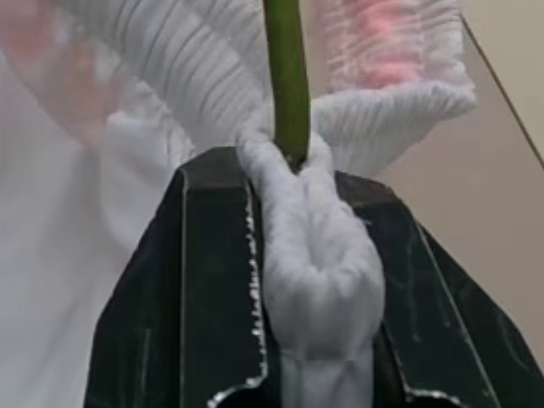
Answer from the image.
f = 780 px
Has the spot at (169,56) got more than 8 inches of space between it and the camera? no
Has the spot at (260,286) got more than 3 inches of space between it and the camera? no
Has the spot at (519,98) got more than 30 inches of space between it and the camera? no
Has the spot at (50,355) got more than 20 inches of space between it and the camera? no
